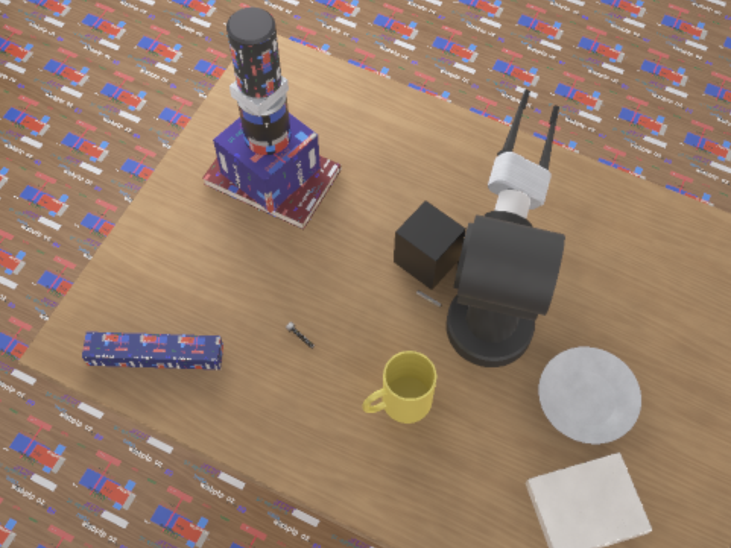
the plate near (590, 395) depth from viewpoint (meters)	1.43
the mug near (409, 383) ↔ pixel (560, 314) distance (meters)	0.27
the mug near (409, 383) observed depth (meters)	1.43
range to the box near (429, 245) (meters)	1.44
